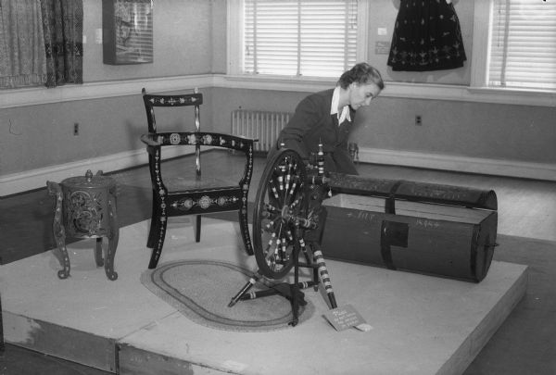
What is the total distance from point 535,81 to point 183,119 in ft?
11.2

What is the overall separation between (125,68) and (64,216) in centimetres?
362

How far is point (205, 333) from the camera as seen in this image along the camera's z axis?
3287 mm

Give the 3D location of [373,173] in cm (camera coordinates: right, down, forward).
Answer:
(89, -13, 737)

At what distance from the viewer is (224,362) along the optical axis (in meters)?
3.01

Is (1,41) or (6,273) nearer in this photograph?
(6,273)

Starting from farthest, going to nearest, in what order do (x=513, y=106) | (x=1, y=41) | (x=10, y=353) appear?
1. (x=513, y=106)
2. (x=1, y=41)
3. (x=10, y=353)

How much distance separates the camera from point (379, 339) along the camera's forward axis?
3.25 m

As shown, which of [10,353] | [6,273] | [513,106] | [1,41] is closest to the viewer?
[10,353]

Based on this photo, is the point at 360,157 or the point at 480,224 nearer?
the point at 480,224

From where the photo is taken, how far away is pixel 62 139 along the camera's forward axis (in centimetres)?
666

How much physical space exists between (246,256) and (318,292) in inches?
28.6

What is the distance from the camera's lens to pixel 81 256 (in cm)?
436

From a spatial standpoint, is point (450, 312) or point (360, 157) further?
point (360, 157)

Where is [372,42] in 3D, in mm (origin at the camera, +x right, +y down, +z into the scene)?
(912, -1398, 7594)

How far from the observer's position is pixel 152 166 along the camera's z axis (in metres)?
4.12

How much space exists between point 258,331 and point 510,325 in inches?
50.1

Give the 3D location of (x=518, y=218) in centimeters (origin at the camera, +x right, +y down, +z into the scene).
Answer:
(176, 22, 579)

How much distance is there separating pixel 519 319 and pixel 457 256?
424 mm

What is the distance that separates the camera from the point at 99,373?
324 cm

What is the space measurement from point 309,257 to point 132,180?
11.5 feet

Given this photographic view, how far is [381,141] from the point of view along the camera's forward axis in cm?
778

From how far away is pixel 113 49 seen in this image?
6.93 metres
